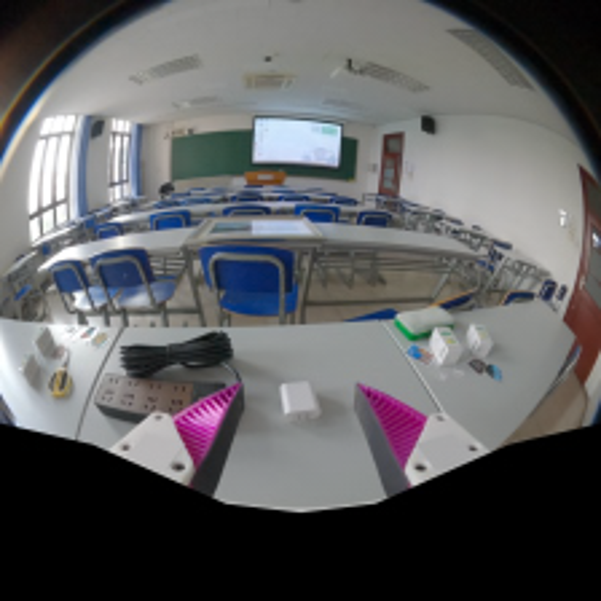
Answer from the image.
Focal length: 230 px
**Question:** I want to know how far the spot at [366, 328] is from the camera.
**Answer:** It's 0.500 meters away.

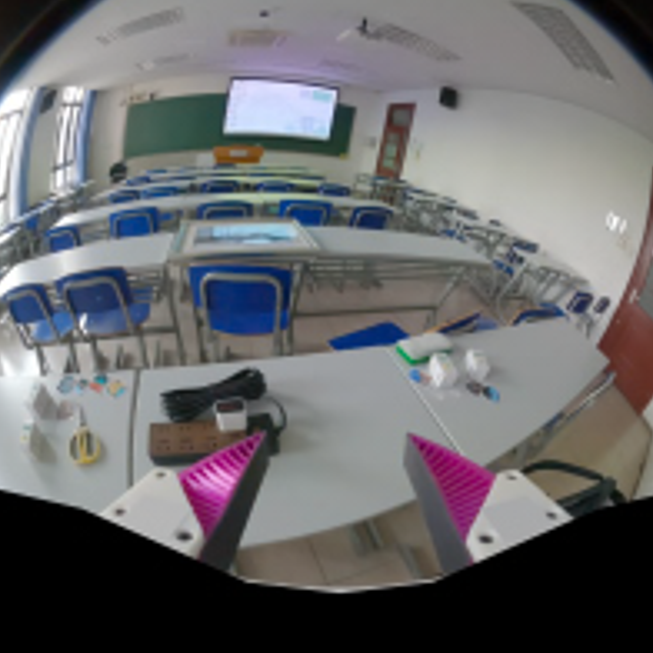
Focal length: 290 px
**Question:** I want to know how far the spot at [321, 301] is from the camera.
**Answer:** It's 2.411 meters away.

